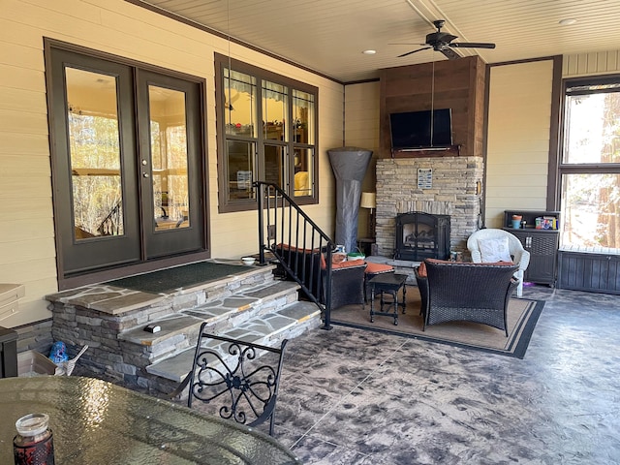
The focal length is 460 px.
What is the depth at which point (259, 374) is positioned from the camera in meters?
3.78

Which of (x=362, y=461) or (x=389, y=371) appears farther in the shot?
(x=389, y=371)

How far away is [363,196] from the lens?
316 inches

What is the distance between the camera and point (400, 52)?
651cm

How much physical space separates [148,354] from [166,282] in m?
1.09

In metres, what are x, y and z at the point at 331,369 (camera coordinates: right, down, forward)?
(0.18, 1.15, 3.85)

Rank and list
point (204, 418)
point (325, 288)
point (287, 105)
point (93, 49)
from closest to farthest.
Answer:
point (204, 418) < point (93, 49) < point (325, 288) < point (287, 105)

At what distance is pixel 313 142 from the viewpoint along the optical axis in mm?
7656

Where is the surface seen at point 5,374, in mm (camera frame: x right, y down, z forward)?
(-1430, 666, 2152)

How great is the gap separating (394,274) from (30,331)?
3731 millimetres

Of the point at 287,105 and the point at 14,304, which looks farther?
the point at 287,105

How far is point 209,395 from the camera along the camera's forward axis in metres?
3.46

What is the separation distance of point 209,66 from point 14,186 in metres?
2.70

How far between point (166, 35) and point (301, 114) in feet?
9.42

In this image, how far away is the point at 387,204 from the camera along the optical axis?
7.71m

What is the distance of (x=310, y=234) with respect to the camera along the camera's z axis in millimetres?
7539

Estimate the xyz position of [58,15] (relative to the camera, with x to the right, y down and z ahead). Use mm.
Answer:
(-2129, -1834, 3885)

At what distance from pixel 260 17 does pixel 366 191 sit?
4053 mm

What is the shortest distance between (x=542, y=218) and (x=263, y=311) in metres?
4.64

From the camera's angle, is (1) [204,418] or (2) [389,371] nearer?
(1) [204,418]

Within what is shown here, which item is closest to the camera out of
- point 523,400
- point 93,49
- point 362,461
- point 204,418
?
point 204,418

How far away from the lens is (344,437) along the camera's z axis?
284 centimetres

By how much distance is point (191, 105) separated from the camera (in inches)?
210
